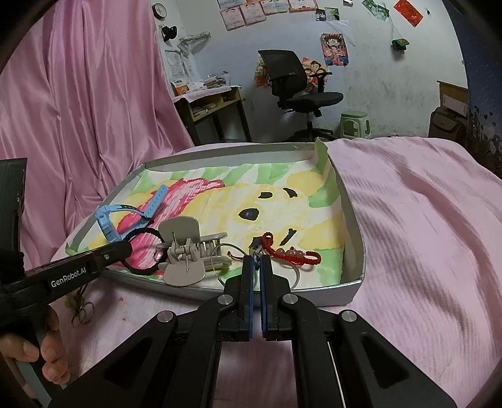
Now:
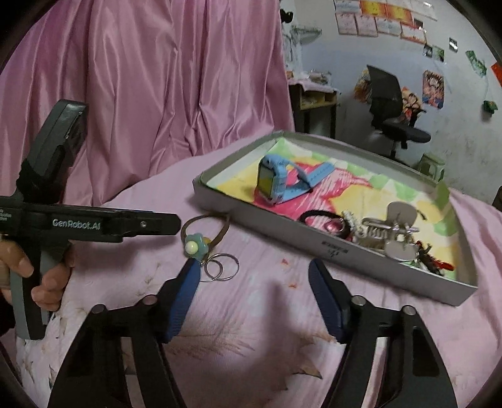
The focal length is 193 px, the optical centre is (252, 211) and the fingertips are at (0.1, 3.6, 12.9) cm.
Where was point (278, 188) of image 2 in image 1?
[109, 237]
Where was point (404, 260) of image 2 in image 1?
[188, 283]
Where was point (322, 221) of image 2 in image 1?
[152, 252]
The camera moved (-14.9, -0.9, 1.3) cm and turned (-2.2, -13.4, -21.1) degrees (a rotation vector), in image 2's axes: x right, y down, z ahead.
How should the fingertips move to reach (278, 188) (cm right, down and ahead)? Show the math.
Match in image 1: (109, 237)
Lens distortion: too large to triangulate
Depth: about 19.9 cm
Right of the camera = (x - centre x) * depth / focal length = (278 - 252) * 19.9 / 193 = 2.7 cm
Down from the camera = (y - centre y) * depth / focal length = (188 - 211) * 19.9 / 193 = -2.4 cm
Offset = (right, down, depth) - fingertips = (2.7, -2.4, 19.9) - (0.1, 3.6, 12.9) = (2.6, -6.0, 7.0) cm
Between the fingers? no
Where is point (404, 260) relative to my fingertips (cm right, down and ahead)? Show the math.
Match in image 1: (188, 283)
Lens distortion: too large to triangulate
Depth: about 11.3 cm
Right of the camera: about 12.0 cm
Down from the camera: about 3.8 cm
Offset = (right, down, depth) - fingertips = (12.0, 3.8, 11.3) - (0.1, 3.6, 12.9) = (11.9, 0.2, -1.6) cm
Between the fingers? no
